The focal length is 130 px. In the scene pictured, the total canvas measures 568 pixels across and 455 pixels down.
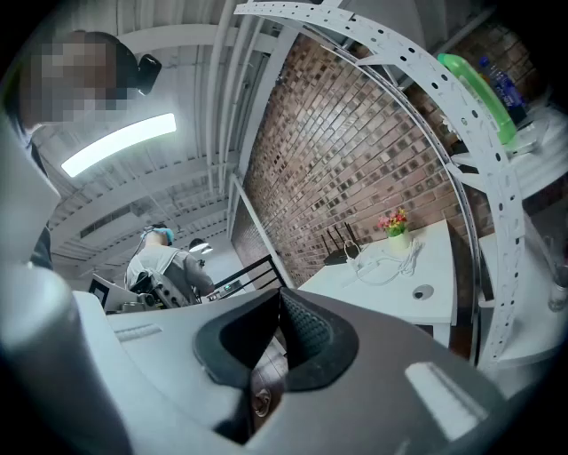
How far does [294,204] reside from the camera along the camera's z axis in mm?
1403

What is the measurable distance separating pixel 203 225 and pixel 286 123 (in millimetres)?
4099

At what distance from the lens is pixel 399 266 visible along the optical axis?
428mm

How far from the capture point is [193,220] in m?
3.176

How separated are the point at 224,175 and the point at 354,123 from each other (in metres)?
2.081

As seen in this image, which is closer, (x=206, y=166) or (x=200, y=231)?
(x=206, y=166)

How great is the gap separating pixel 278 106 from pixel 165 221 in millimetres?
3428

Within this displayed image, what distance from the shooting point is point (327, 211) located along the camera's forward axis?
3.517 feet

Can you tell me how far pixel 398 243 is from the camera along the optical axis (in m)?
0.523

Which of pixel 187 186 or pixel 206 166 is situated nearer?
pixel 206 166

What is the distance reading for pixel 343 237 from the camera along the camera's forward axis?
40.70 inches

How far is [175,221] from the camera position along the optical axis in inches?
110.08

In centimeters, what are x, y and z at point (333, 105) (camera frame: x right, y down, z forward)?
(32.0, -74.9, 65.8)

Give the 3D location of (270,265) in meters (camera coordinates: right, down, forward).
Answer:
(-0.223, 0.737, 2.282)

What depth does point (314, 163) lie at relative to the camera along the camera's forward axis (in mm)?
988

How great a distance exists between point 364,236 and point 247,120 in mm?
2016
